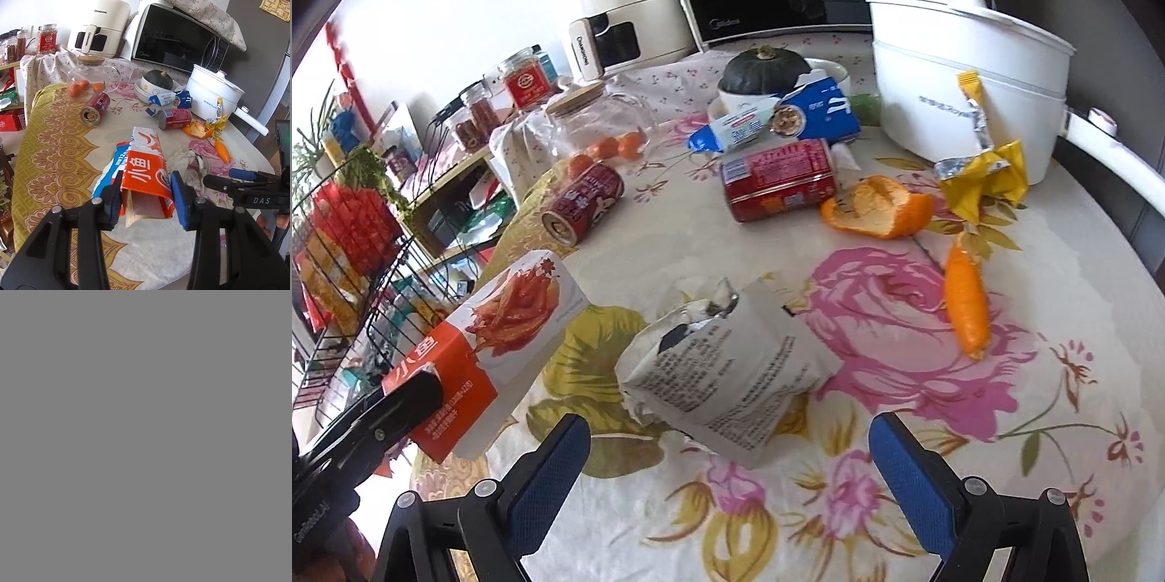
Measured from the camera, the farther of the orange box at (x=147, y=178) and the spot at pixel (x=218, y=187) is the spot at pixel (x=218, y=187).
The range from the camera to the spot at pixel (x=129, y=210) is 11 cm.
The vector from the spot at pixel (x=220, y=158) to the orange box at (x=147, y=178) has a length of 31 cm.
